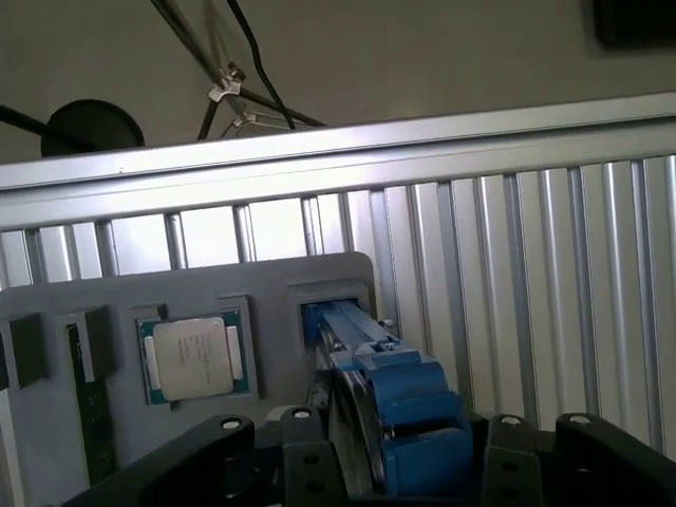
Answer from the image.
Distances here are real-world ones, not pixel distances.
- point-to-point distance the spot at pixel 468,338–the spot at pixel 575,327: 69 millimeters
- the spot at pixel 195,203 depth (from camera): 245 millimeters
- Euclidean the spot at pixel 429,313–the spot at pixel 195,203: 154 millimeters
